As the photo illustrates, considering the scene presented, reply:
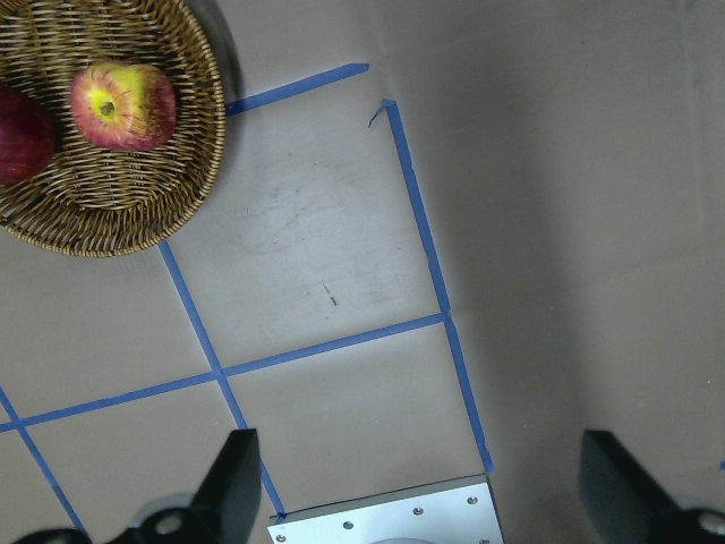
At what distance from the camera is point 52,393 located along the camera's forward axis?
565 mm

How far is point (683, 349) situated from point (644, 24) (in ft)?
1.007

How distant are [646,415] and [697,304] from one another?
0.129 m

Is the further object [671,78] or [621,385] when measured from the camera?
[621,385]

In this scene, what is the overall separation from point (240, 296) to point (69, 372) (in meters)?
0.210

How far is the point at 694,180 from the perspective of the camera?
1.520 feet

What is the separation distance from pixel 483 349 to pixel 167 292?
316 mm

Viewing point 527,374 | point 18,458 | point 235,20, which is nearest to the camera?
point 235,20

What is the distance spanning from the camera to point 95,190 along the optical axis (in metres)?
0.479

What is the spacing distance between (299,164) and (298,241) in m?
0.072

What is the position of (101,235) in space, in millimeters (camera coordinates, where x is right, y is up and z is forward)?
(-241, 32, 472)

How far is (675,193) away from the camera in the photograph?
468mm

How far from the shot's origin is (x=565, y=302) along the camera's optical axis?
19.98 inches

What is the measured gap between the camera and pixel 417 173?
0.468 meters

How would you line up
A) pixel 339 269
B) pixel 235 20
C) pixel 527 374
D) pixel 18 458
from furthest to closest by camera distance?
pixel 18 458 → pixel 527 374 → pixel 339 269 → pixel 235 20

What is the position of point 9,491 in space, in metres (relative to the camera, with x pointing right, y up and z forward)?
(-0.424, -0.258, 0.615)

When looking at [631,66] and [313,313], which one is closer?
[631,66]

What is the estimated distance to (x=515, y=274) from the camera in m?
0.499

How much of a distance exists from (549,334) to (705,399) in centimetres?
18.2

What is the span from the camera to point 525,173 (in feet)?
1.525

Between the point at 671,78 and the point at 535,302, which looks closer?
the point at 671,78

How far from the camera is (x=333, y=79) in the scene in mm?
442

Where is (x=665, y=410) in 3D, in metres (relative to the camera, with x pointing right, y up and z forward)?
(0.304, -0.145, 0.547)
